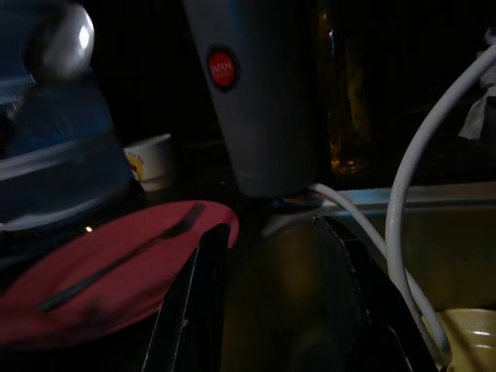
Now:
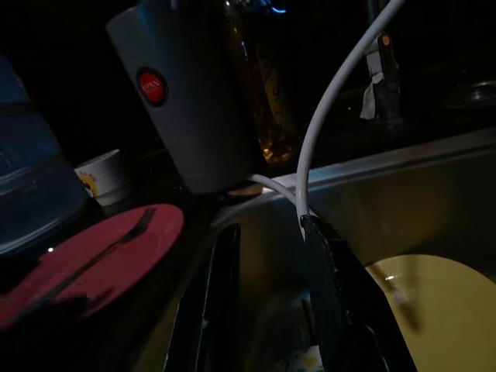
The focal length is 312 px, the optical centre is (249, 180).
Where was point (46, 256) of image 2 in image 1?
[83, 237]
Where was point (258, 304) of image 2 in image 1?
[299, 330]
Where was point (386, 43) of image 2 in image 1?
out of view
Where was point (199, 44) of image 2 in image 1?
[282, 27]
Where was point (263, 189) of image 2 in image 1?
[325, 201]
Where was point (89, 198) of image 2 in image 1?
[133, 181]
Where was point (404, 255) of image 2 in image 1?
[487, 310]
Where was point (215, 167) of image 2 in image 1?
[276, 169]
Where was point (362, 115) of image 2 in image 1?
[462, 134]
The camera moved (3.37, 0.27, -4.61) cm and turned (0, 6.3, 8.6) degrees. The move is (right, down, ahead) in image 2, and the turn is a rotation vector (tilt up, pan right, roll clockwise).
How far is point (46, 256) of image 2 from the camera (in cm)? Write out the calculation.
In image 1: (83, 237)
Lens distortion: small
Corrected for the turn = (83, 237) rotated by (0, -6.3, -8.6) degrees = (48, 269)
Parallax in y = 269 - 256 = 13 px
Pixels from centre = 269 - 180 = 89 px
Depth = (focal length × move down - pixels from centre × move ahead) / parallax = (312 × 0.27 - 89 × (-4.61)) / 13 = (84.24 - (-410.29)) / 13 = 494.53 / 13 = 38.0 cm
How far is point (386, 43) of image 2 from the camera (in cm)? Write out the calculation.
In image 1: out of view, so can't triangulate
Estimated depth ≈ 35.7 cm
